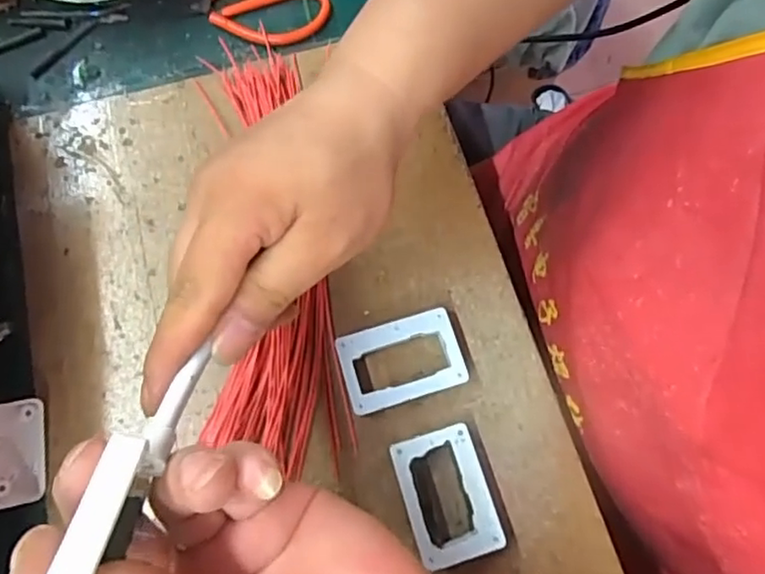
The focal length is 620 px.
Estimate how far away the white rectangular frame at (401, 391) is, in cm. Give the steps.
Edges: (343, 380), (459, 342)
True span ≈ 6.4 cm
Apparent span = √((459 − 343)² + (380 − 342)²) = 122 px
Distance from the camera = focal length × true span / apparent span = 620 × 6.4 / 122 = 32.5 cm
